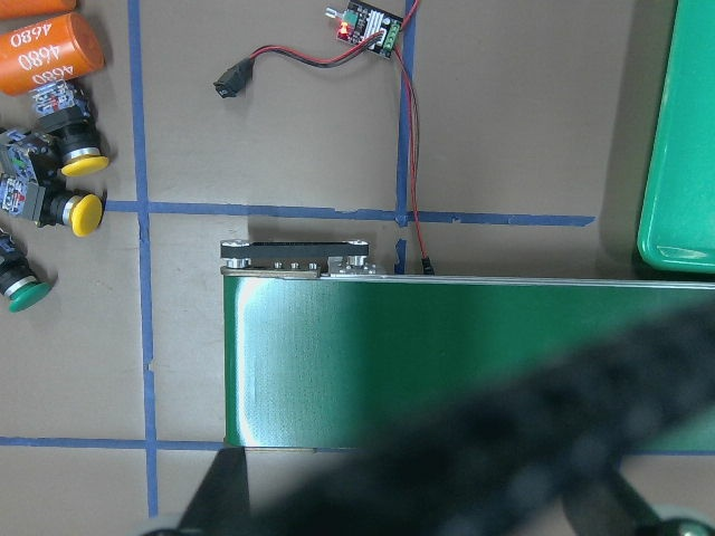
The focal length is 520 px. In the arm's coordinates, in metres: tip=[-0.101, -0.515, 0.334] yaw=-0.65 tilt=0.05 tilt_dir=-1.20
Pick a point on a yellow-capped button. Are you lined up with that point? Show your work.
Yellow-capped button: at (85, 217)
Where the gripper would land: (363, 294)
Error right in the image: about -0.241 m
Error up in the image: about 0.066 m
Image right, in the arm's axes = (cos(yaw), sin(yaw)) = (cos(-0.65), sin(-0.65)) = (0.796, -0.605)
Image up, in the arm's axes = (-sin(yaw), cos(yaw)) = (0.605, 0.796)
Move = error right * image right + error up * image up = -0.241 * (0.796, -0.605) + 0.066 * (0.605, 0.796) = (-0.152, 0.198) m
Target = tip + move = (-0.101, -0.515) + (-0.152, 0.198) = (-0.253, -0.317) m
Length of the move = sqrt((-0.152)^2 + 0.198^2) = 0.250 m
Lined up (within 0.02 m)? 0.250 >= 0.02, so no
